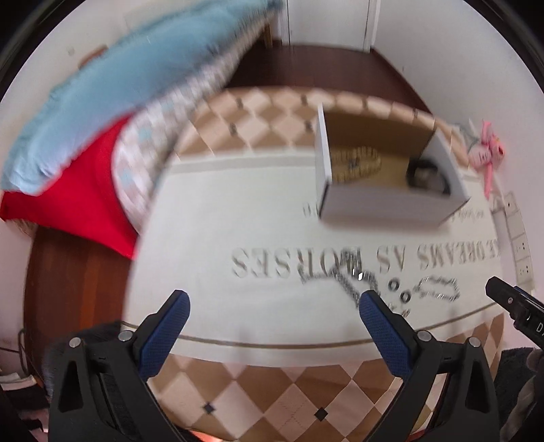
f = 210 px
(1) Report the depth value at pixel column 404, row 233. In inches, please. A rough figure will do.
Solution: 9 in.
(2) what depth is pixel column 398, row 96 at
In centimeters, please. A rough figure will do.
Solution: 107 cm.
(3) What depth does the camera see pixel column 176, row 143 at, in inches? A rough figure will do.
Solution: 14 in.
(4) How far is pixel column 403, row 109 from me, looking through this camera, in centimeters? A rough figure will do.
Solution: 32 cm.
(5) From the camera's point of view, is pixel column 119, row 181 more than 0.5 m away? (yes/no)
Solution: No.
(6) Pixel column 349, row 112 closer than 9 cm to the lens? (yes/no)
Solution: No.
